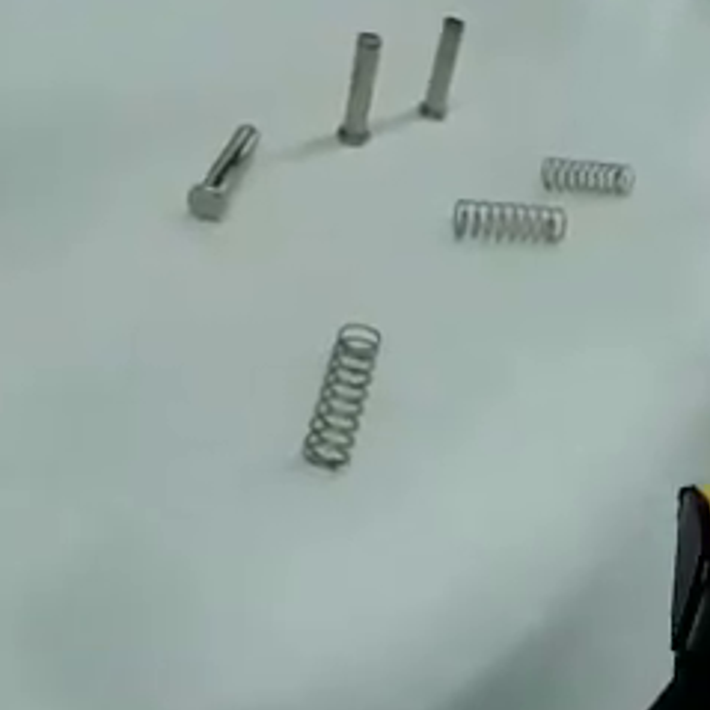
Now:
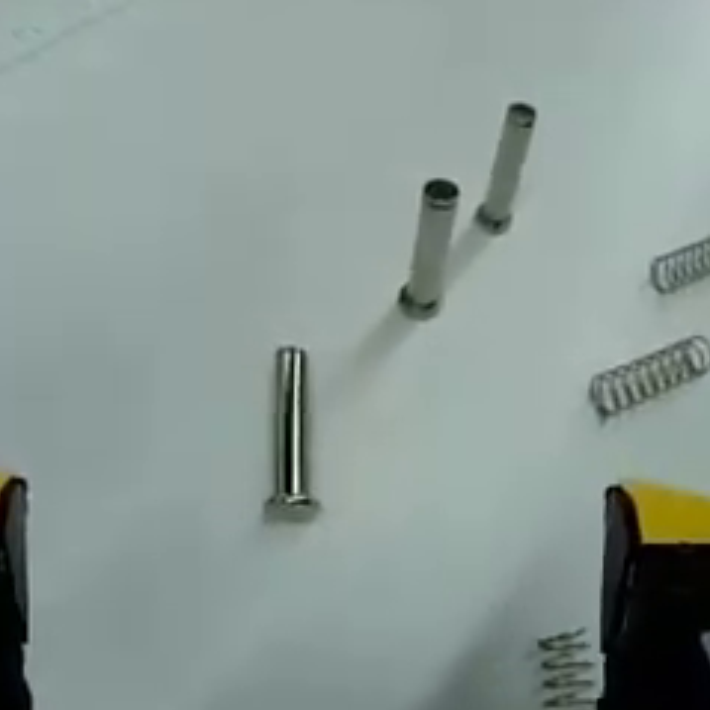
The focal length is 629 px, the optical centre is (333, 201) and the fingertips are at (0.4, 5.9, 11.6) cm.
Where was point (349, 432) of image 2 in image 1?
[269, 184]
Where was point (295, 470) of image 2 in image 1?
[222, 185]
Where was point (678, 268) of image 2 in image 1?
[569, 174]
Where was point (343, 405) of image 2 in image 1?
[272, 168]
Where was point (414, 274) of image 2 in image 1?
[348, 107]
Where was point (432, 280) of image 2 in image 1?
[360, 109]
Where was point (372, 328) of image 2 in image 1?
[313, 140]
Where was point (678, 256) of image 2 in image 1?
[571, 164]
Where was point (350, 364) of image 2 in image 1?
[288, 152]
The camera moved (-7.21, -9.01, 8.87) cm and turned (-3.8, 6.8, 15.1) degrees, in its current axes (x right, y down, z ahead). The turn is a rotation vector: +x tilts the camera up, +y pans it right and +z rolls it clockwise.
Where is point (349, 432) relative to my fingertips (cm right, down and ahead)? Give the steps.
In image 1: (269, 184)
Lens distortion: small
Without the rotation = (269, 184) rotated by (3.8, -6.8, -15.1) degrees = (185, 169)
Parallax in y = 169 − 432 = -263 px
Pixels from centre = 169 − 201 = -32 px
Depth = (focal length × move down − pixels from centre × move ahead) / parallax = (629 × (-9.01) − (-32) × 8.87) / (-263) = (-5667.29 − (-283.84)) / (-263) = -5383.45 / (-263) = 20.5 cm
Right of the camera ≈ 0.5 cm
Down from the camera ≈ 7.9 cm
Offset = (right, down, depth) − fingertips = (0.5, 7.9, 20.5) − (0.4, 5.9, 11.6) = (0.1, 2.0, 8.9) cm
Would closing now pinch that exact spot? no
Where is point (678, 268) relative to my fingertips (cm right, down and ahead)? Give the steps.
In image 1: (569, 174)
Lens distortion: too large to triangulate
Depth ≈ 23.8 cm
Right of the camera ≈ 14.7 cm
Down from the camera ≈ 2.9 cm
Offset = (right, down, depth) − fingertips = (14.7, 2.9, 23.8) − (0.4, 5.9, 11.6) = (14.3, -3.0, 12.2) cm
Would closing now pinch that exact spot? no
